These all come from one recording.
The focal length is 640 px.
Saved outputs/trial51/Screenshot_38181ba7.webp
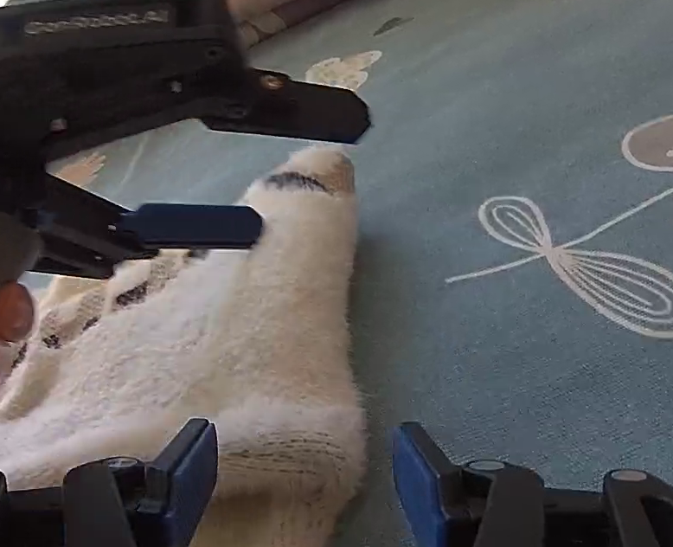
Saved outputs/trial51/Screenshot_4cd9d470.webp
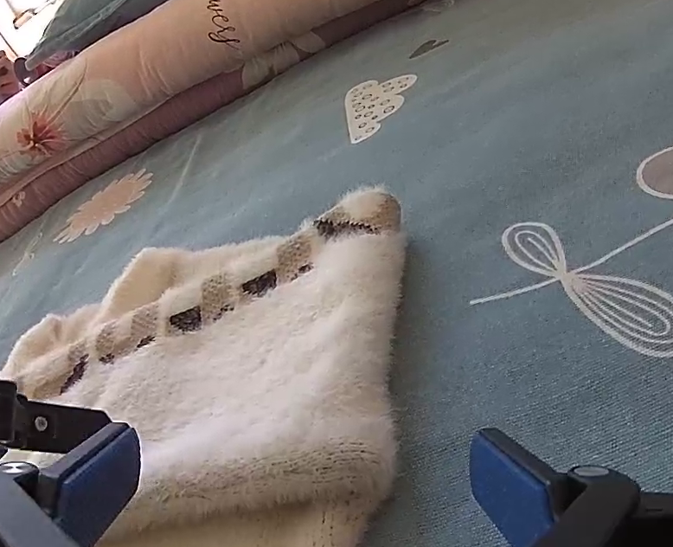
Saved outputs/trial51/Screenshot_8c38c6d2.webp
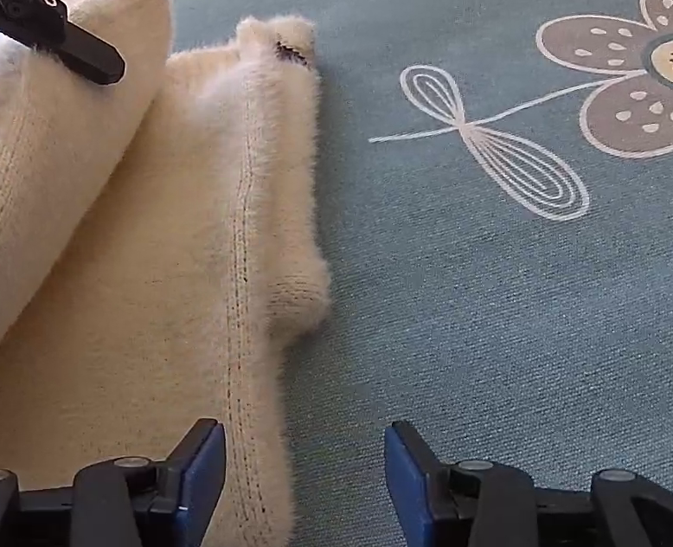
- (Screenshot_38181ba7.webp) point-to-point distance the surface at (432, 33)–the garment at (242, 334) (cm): 36.4
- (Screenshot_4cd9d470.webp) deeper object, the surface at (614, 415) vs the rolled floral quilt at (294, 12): rolled floral quilt at (294, 12)
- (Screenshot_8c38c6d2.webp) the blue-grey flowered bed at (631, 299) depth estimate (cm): 21.4
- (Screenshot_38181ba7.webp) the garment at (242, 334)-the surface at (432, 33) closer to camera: garment at (242, 334)
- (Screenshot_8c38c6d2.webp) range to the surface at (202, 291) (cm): 22.8
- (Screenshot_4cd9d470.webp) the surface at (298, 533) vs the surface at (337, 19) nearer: surface at (298, 533)
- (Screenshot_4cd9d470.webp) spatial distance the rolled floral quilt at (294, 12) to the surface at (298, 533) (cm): 67.9
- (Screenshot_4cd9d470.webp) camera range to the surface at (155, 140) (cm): 88.0
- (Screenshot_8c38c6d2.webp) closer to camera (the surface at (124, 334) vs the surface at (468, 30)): surface at (124, 334)
